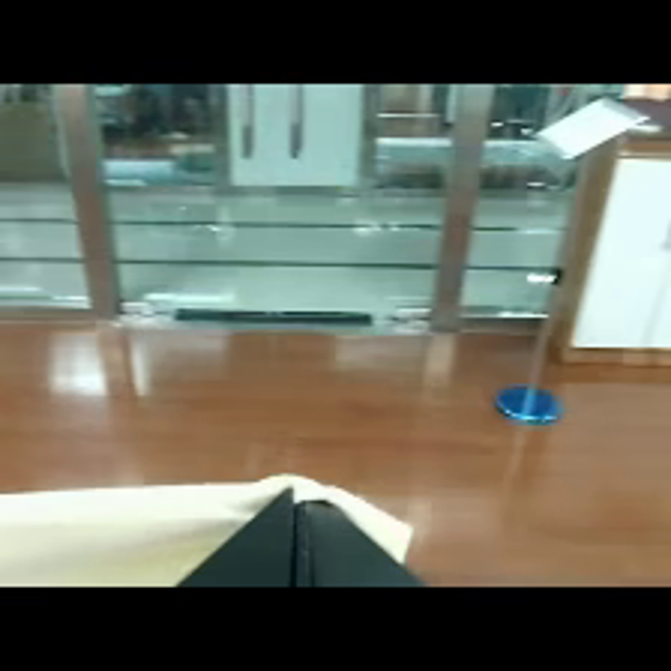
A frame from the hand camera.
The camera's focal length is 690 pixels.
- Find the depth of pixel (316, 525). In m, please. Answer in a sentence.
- In this image, the depth of pixel (316, 525) is roughly 0.174 metres.
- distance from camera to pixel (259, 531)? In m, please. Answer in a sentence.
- The scene depth at pixel (259, 531) is 0.159 metres.
